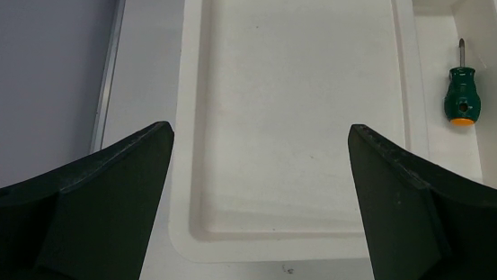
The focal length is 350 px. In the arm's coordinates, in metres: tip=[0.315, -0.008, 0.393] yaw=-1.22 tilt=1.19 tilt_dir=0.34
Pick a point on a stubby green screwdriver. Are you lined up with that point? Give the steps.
Stubby green screwdriver: at (462, 104)
Spot straight below the gripper: (260, 163)
Offset right in the picture ≈ 0.201 m
Offset up in the picture ≈ 0.063 m
Picture right, in the arm's axes = (cos(yaw), sin(yaw)) = (cos(-1.22), sin(-1.22)) = (0.344, -0.939)
Picture up, in the arm's axes = (-sin(yaw), cos(yaw)) = (0.939, 0.344)
Move = offset right × picture right + offset up × picture up = 0.201 × (0.344, -0.939) + 0.063 × (0.939, 0.344) = (0.128, -0.167) m
Target = tip + move = (0.315, -0.008) + (0.128, -0.167) = (0.443, -0.175) m
Length of the move = √(0.128² + (-0.167)²) = 0.210 m
Lined up (within 0.02 m)? 0.210 ≥ 0.02, so no
